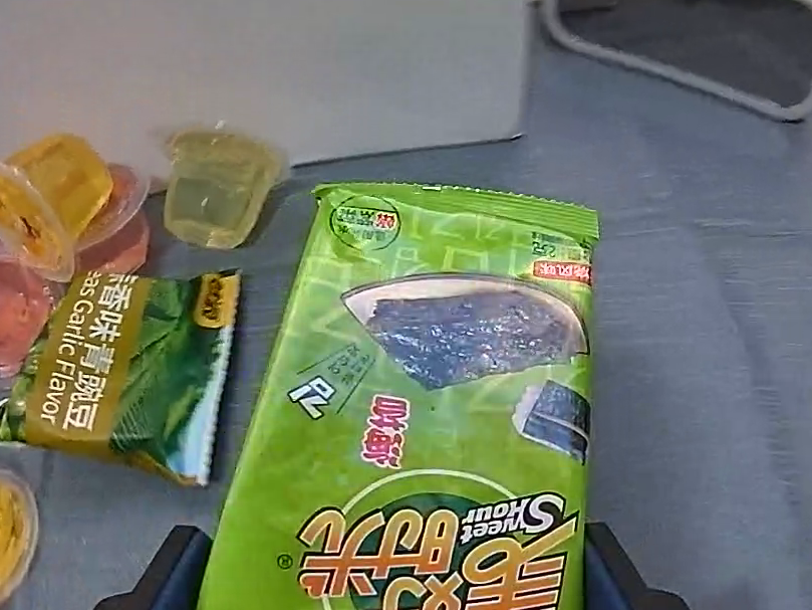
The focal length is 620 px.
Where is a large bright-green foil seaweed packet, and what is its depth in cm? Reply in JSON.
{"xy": [427, 484], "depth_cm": 11.1}
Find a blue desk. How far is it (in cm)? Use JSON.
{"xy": [748, 384], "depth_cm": 15.9}
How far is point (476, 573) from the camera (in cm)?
10.2
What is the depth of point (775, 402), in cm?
15.4
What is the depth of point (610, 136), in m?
0.222
